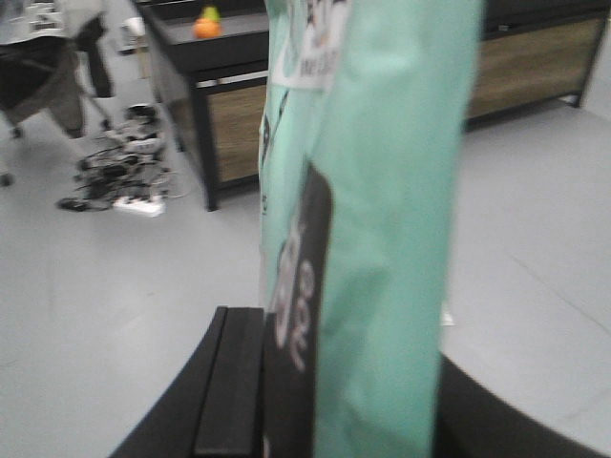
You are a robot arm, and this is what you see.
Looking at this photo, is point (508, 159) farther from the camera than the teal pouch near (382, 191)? Yes
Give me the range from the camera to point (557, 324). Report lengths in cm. About 146.2 cm
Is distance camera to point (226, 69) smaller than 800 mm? No
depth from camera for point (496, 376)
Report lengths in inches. About 52.0 in
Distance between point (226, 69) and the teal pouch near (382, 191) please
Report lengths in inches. About 68.3 in
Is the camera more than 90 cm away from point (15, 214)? Yes
